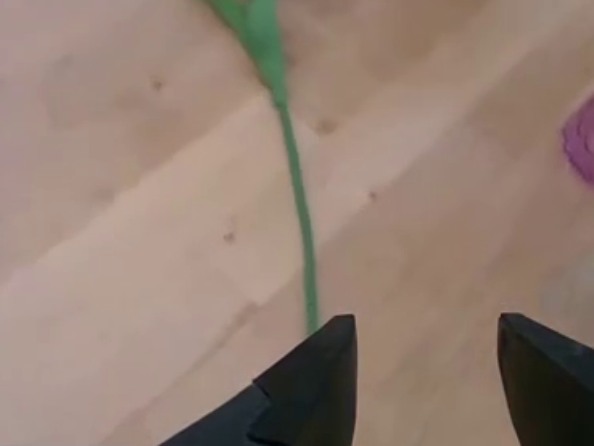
closer one (point (411, 429), point (342, 4)): Point (411, 429).
point (530, 111) depth from viewpoint: 0.349 metres.
less depth (point (247, 242) vs point (573, 388)): Point (573, 388).
point (493, 231) distance to camera: 0.308 metres.
camera range to point (74, 229): 0.281 metres.
point (573, 388) ↔ point (247, 242) distance: 0.231 metres.
